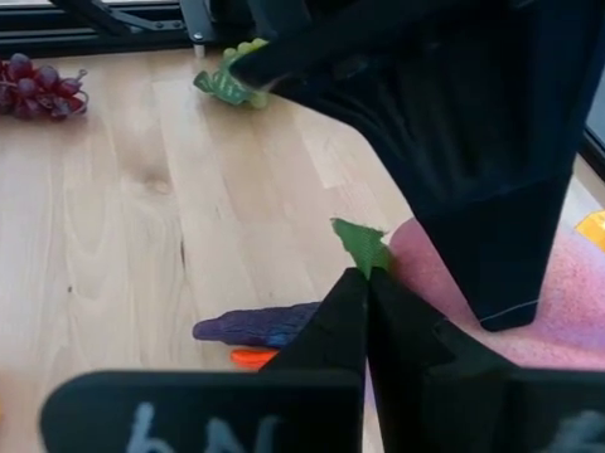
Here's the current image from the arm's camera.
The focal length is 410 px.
- Tell me the distance from the camera to the spot at pixel (451, 287).
- 3.9 inches
- please estimate depth for the spot at pixel (575, 315)
- 3.5 inches
- How far is the spot at pixel (412, 25) from where the picture was taken?
- 2.5 inches
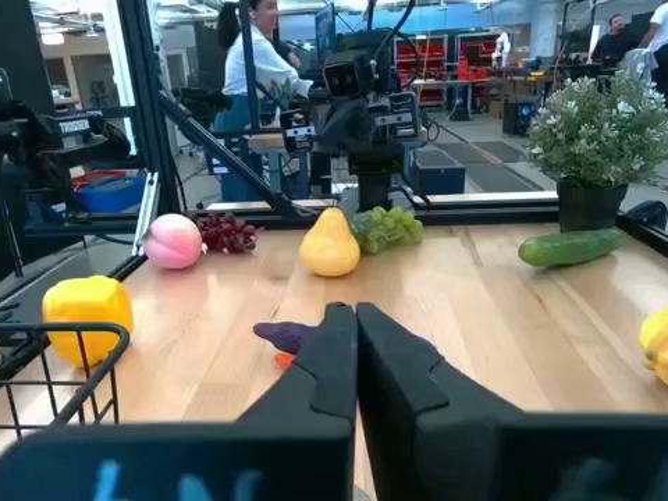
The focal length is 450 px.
- Tell me the distance from the camera to the spot at pixel (619, 183).
- 24.9 inches
- please estimate depth for the spot at pixel (220, 155)
- 30.4 inches
- How far is the spot at pixel (46, 231) from where the picture was taken?
- 31.7 inches
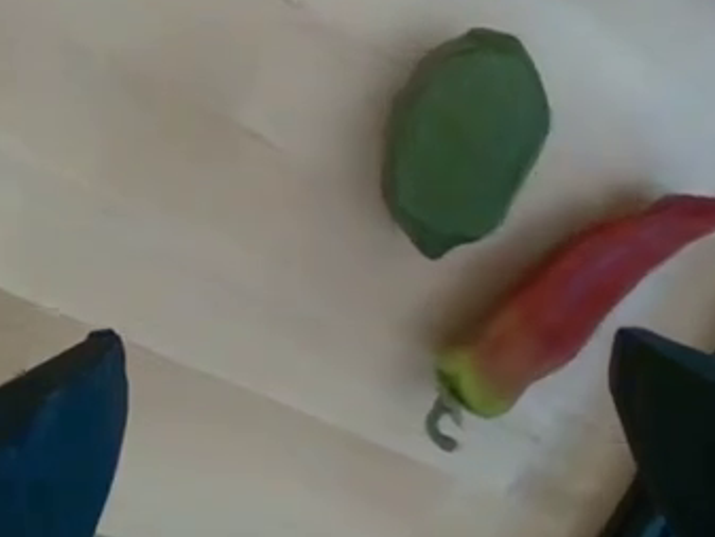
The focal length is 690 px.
- Tell me the distance from the camera to the spot at pixel (429, 122).
- 9.6 inches
- please estimate depth for the spot at pixel (542, 317)
- 10.9 inches
- How far is the spot at pixel (219, 18) from where the picture was taken?
- 9.3 inches
